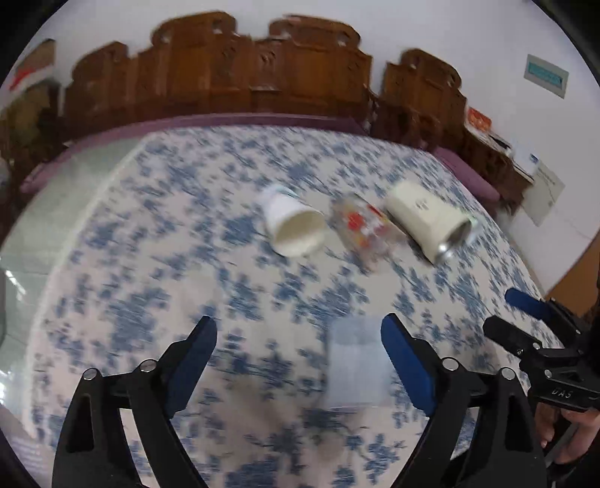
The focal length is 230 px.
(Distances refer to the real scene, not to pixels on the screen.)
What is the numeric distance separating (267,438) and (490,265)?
48.0cm

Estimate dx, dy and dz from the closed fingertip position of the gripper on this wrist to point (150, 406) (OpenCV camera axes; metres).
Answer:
(-0.046, 0.012, -0.082)

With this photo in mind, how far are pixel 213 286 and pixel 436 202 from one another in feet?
1.083

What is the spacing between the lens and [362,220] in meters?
0.280

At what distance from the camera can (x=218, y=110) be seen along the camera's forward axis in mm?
1039

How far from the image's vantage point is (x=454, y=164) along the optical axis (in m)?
1.003

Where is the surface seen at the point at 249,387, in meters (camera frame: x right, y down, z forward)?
(-0.046, 0.121, 0.184)

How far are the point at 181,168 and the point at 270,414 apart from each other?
457 millimetres

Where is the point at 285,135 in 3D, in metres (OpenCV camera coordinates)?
(-0.040, -0.332, 0.578)

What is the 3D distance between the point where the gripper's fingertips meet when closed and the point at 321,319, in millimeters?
119

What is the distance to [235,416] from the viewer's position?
0.163 m

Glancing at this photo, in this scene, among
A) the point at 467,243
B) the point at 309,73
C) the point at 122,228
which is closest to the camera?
the point at 122,228

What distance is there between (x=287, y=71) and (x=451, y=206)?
3.909 ft

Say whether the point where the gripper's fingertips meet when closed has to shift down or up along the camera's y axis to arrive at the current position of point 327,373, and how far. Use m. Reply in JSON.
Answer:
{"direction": "down", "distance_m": 0.080}

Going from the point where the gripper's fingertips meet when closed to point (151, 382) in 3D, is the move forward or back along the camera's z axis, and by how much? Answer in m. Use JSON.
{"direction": "back", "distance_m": 0.071}

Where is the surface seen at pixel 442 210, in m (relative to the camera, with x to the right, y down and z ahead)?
(0.208, -0.066, 0.286)

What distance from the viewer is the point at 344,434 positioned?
162mm

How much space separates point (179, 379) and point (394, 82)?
1617 millimetres

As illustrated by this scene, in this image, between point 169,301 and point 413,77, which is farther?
point 413,77

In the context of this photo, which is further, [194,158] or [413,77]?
[413,77]

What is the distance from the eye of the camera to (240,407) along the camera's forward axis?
6.66 inches

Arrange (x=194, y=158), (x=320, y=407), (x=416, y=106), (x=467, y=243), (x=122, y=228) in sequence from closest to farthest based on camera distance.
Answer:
(x=320, y=407), (x=122, y=228), (x=467, y=243), (x=194, y=158), (x=416, y=106)

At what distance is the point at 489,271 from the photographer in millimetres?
337

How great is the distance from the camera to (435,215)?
287 mm

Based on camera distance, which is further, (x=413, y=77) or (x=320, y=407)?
(x=413, y=77)

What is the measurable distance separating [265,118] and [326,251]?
100.6 centimetres

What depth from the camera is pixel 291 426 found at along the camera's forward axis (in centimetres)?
16.4
